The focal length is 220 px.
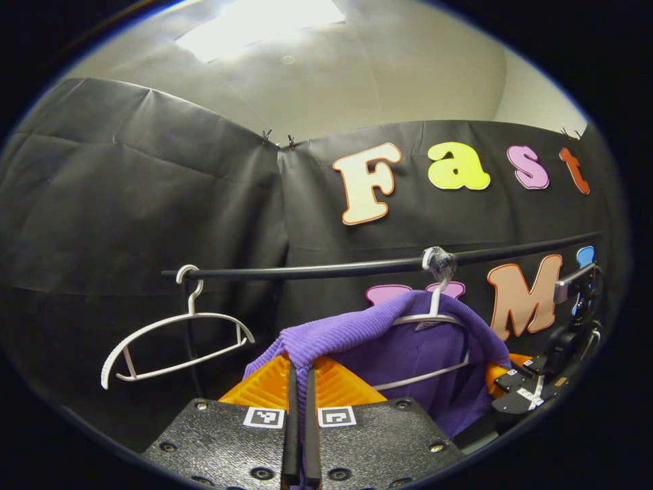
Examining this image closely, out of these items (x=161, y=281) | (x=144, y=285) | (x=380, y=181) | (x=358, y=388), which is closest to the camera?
(x=358, y=388)

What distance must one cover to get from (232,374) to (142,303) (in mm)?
361

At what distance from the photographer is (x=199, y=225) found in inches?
18.94

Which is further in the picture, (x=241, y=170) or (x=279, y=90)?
(x=279, y=90)

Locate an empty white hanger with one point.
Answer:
[173, 339]

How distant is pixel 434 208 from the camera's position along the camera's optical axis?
0.615 m

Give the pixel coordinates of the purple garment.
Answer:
(411, 354)

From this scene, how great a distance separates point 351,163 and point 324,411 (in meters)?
0.784

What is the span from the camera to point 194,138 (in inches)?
19.00

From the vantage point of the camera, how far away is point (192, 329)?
0.271 metres

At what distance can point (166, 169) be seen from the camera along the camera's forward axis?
15.85 inches

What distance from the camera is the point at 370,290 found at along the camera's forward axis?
64.6 centimetres

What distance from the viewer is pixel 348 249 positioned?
0.690 m

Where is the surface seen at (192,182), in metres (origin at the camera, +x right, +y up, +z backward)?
(-0.349, 0.191, -0.471)

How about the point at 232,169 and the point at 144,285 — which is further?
the point at 232,169

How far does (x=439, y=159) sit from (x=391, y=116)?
86.1 centimetres

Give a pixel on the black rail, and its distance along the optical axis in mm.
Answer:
(310,271), 251 mm

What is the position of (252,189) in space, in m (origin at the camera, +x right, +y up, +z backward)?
(-0.244, 0.212, -0.671)

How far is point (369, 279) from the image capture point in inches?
25.63

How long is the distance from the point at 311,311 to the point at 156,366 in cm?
50.6
